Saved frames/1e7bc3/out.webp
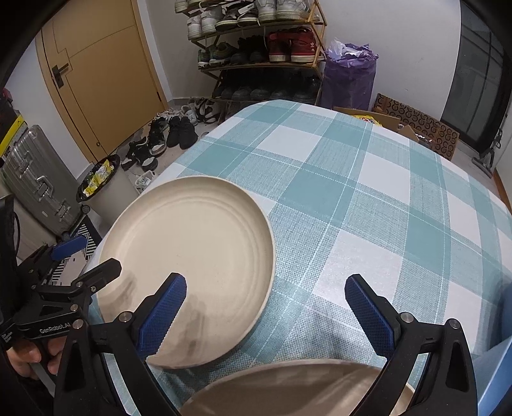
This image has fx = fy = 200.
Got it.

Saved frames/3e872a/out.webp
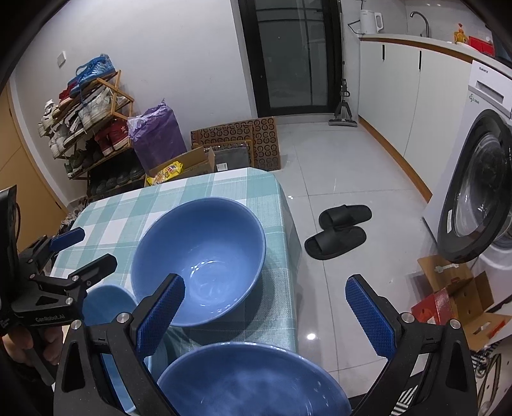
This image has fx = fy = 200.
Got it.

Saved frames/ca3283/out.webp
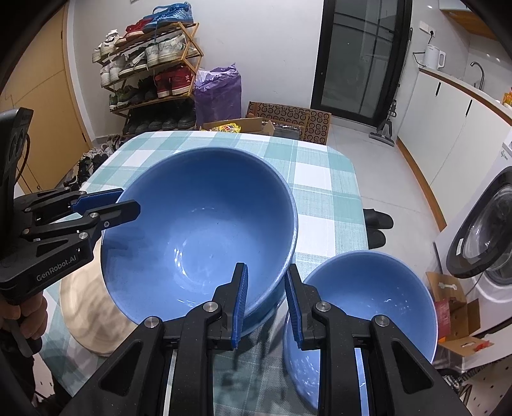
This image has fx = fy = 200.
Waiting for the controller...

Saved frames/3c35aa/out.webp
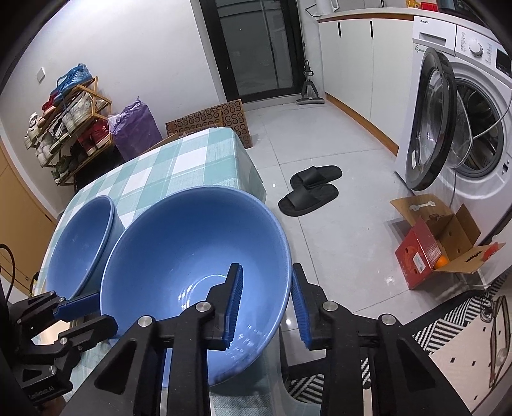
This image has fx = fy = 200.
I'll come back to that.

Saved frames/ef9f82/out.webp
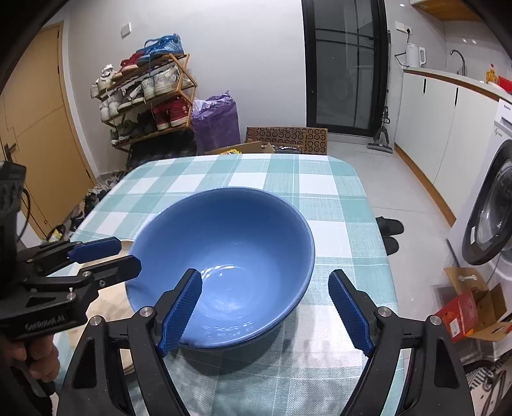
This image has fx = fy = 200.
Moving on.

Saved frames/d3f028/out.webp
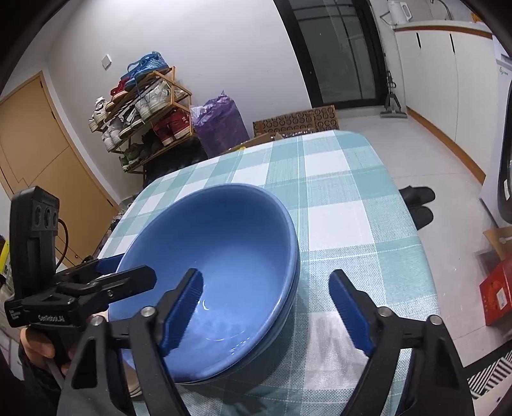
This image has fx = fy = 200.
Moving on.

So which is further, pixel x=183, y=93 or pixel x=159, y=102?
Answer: pixel x=183, y=93
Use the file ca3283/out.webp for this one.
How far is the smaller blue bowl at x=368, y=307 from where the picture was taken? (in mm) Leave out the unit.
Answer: 199
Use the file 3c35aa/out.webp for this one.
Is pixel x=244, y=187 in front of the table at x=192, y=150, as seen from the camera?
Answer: Yes
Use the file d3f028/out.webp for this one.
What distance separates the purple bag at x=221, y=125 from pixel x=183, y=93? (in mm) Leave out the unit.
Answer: 385
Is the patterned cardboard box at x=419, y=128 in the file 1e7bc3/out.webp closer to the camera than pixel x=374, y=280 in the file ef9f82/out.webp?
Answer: No
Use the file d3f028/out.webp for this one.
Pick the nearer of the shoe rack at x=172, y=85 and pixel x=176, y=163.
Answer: shoe rack at x=172, y=85
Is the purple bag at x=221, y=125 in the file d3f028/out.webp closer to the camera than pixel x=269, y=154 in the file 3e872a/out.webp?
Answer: Yes
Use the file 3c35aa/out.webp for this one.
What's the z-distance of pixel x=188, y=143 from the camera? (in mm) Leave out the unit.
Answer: 443
